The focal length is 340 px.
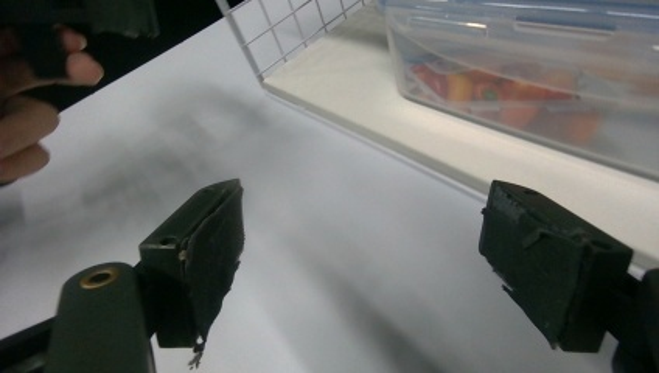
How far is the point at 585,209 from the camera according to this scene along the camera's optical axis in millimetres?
137

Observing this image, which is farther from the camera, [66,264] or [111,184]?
[111,184]

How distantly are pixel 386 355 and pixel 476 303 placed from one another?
0.04 metres

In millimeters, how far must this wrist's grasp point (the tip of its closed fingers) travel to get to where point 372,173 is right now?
92

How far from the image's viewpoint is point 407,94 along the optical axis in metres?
0.21

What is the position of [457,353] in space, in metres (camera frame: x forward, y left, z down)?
(0.129, -0.049, 0.064)

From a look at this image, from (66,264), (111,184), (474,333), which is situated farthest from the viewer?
(111,184)

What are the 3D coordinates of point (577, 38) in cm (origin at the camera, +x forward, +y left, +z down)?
(12.7, -9.4, -5.6)

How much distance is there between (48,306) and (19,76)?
0.13m

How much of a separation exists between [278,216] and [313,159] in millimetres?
47

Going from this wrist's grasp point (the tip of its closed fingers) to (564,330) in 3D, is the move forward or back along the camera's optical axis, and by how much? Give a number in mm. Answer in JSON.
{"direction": "back", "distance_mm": 49}

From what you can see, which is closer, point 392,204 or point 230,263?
point 230,263

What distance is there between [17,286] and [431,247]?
26.2 centimetres

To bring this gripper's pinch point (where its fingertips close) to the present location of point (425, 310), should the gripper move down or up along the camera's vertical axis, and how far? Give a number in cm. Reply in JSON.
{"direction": "down", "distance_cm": 4.6}

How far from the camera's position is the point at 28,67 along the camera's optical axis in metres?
0.18

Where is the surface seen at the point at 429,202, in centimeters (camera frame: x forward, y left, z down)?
(17.7, -5.3, 0.9)

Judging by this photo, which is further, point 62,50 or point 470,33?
point 62,50

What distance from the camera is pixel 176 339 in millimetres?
69

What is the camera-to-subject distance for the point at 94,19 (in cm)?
17.1

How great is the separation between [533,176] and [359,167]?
0.304 feet

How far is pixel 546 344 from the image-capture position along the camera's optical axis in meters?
0.12

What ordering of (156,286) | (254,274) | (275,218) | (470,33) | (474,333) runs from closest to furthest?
1. (156,286)
2. (474,333)
3. (470,33)
4. (254,274)
5. (275,218)

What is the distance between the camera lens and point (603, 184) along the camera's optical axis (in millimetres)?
142

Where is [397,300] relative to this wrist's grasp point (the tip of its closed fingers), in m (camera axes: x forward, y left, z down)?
(0.036, -0.021, 0.044)

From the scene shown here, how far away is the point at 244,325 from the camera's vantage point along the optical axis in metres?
0.16

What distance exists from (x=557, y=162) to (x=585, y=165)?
1.1cm

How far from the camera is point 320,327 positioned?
0.492ft
